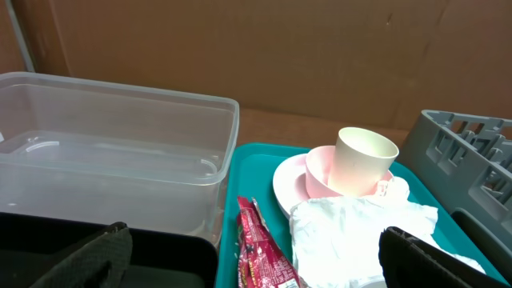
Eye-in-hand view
Operator: Figure out whether the pink plate located at [289, 181] lies left or right of the hand.
(A) right
(B) left
Robot: (A) right
Operator: sideways and vertical correction to aim the gripper at the red wrapper?
(A) right: 0.4in; up: 5.7in
(B) right: 0.4in; down: 5.7in
Robot: (B) right: 0.4in; down: 5.7in
Operator: How far in front of the end effector tip, along its axis, is the pink plate located at [289, 181]?
(A) 9.5in
(B) 6.3in
(C) 14.2in
Robot: (A) 9.5in
Operator: How far forward of the tool tip is the red wrapper, along the tool axis?
(A) 6.1in
(B) 4.0in
Robot: (B) 4.0in
